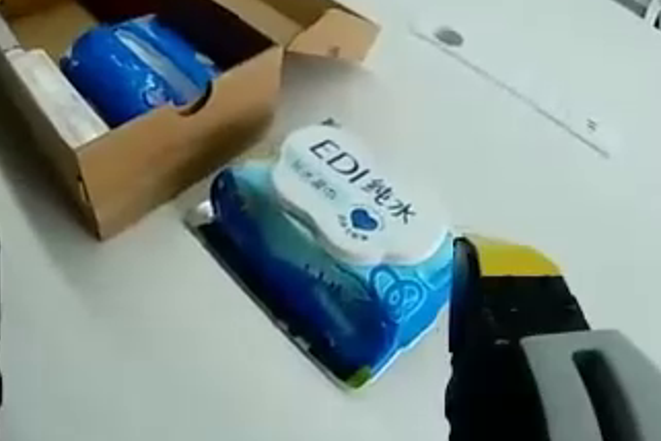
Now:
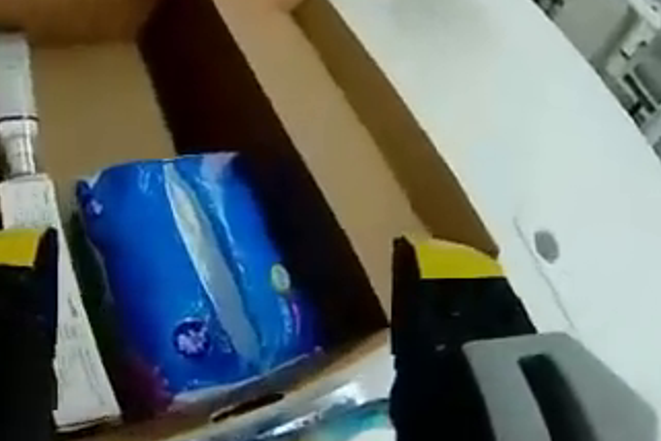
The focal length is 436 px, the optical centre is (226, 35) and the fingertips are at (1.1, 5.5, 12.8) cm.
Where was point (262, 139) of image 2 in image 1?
[174, 2]
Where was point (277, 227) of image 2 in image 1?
[194, 39]
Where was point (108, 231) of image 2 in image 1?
[87, 69]
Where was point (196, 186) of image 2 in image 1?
[135, 30]
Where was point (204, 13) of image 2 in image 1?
out of view
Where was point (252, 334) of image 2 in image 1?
[189, 81]
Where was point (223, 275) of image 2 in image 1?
[165, 62]
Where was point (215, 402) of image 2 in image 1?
[173, 107]
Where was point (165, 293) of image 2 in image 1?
[131, 79]
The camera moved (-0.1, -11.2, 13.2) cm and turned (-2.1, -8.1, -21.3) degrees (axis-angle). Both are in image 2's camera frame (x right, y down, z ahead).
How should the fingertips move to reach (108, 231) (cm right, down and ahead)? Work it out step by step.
In image 1: (87, 69)
Lens distortion: too large to triangulate
Depth by eye ~ 19.2 cm
Right of the camera ~ -5.8 cm
Down from the camera ~ 9.6 cm
From the fingertips = (right, down, depth) - fingertips = (-5.8, 9.6, 19.2) - (1.1, 5.5, 12.8) = (-6.9, 4.1, 6.4) cm
Between the fingers? no
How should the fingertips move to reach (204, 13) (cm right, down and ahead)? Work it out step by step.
In image 1: out of view, so can't triangulate
Depth by eye ~ 29.6 cm
Right of the camera = (x - centre x) * depth / focal length = (204 - 226) * 29.6 / 436 = -1.5 cm
Down from the camera = (y - centre y) * depth / focal length = (13 - 35) * 29.6 / 436 = -1.5 cm
From the fingertips = (right, down, depth) - fingertips = (-1.5, -1.5, 29.6) - (1.1, 5.5, 12.8) = (-2.6, -7.0, 16.8) cm
Between the fingers? no
